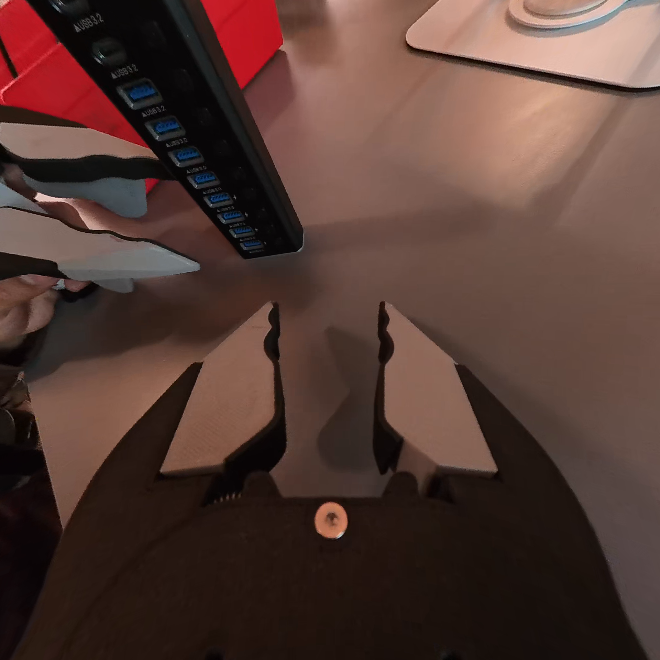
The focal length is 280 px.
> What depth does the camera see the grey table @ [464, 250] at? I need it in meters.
0.175 m from the camera.
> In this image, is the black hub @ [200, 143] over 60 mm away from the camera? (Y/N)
Y.
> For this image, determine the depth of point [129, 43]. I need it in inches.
About 3.9 in from the camera.
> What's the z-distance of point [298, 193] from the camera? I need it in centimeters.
About 22.9 cm from the camera.
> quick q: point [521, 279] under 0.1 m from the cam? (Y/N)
N.
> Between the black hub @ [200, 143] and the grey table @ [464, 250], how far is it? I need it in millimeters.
Best guess: 158 mm.
